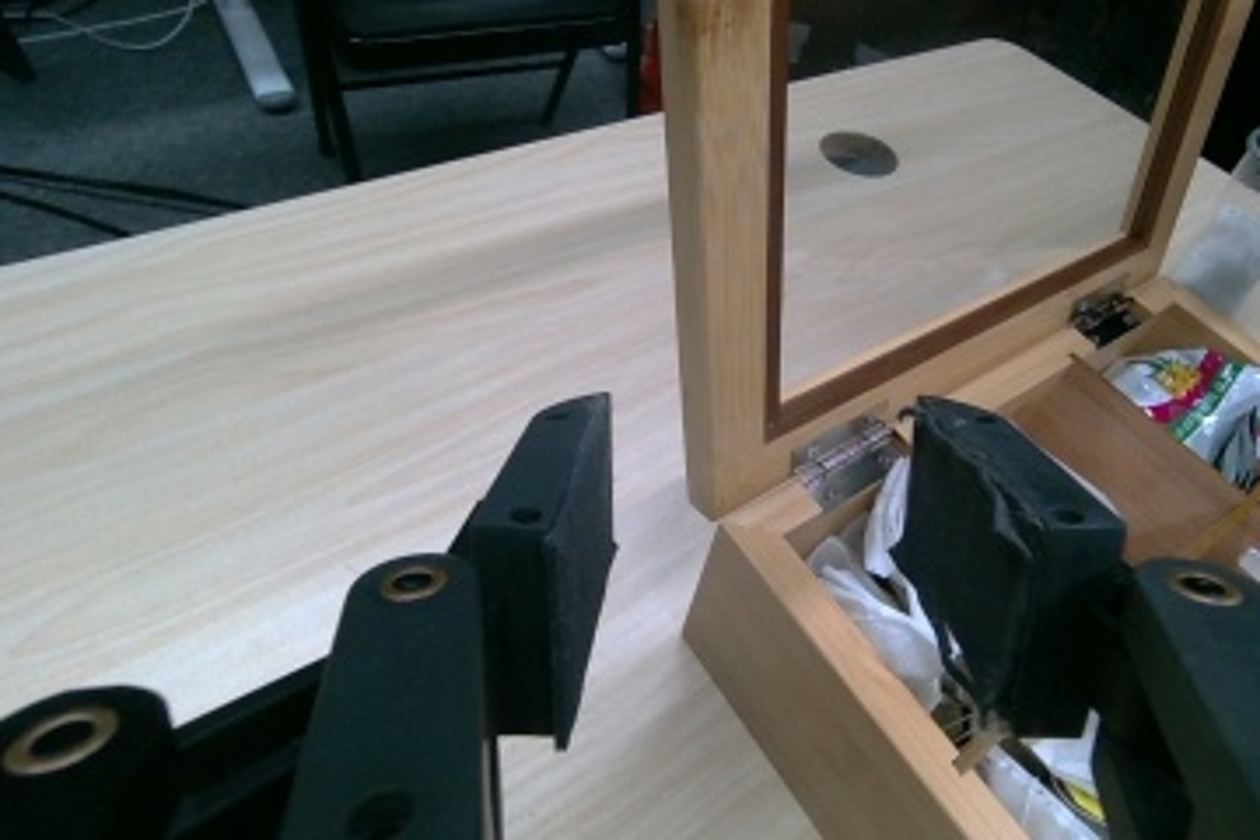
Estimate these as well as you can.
Horizontal centring requires the lid at (x=918, y=194) to move toward the left.
The vertical direction in the picture that takes the metal hinge at (x=845, y=460) to the lid at (x=918, y=194) is up.
